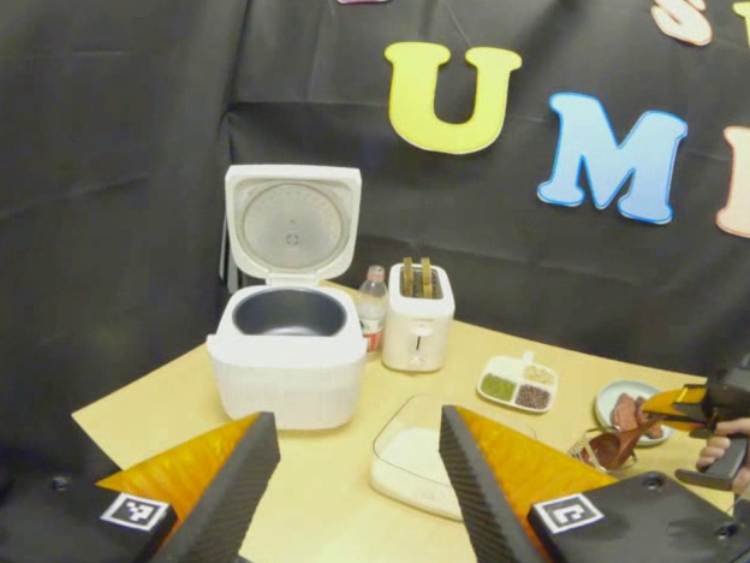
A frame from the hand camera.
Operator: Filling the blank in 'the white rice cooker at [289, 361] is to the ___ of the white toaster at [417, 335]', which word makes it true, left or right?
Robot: Left.
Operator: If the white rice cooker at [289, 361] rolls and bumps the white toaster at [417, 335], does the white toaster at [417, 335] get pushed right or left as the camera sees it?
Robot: Right.
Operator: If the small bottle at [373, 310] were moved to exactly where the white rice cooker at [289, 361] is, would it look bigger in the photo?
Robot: Yes.
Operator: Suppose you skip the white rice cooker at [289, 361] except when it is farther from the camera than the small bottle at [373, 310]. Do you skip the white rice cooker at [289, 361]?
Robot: Yes.
